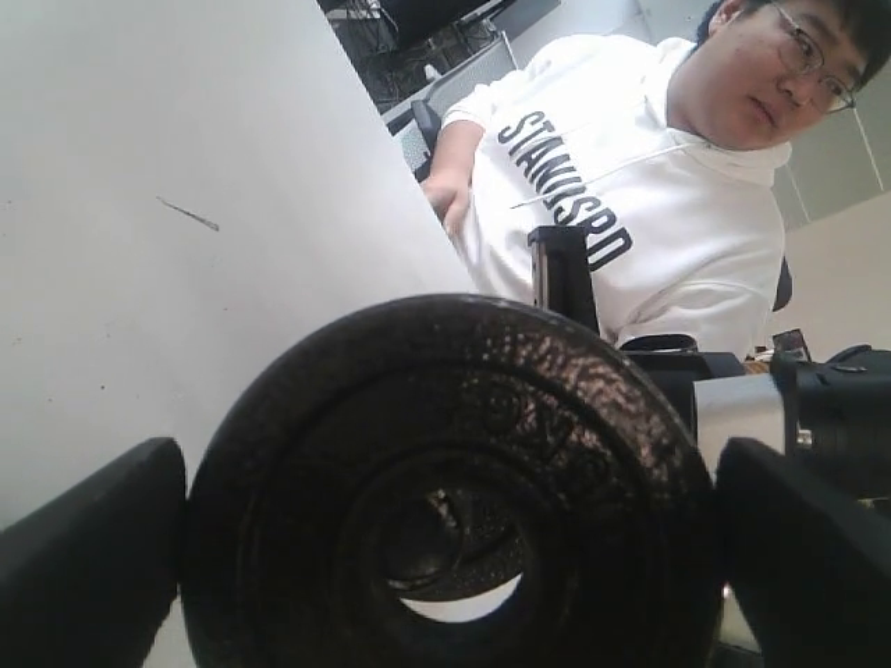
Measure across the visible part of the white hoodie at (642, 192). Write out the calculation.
Physical size ≈ 35.1 cm
Opposite edges: (472, 181), (775, 202)
Apparent size = √((775 − 472)² + (202 − 181)²) = 304 px
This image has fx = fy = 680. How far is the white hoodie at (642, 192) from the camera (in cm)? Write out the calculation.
Depth = focal length × physical size / apparent size = 680 × 35.1 / 304 = 78.5 cm
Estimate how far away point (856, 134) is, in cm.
362.9
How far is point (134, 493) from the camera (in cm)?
9.7
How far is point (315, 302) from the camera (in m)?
0.386
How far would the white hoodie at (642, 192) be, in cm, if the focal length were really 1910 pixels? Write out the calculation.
Depth = focal length × physical size / apparent size = 1910 × 35.1 / 304 = 220.5 cm
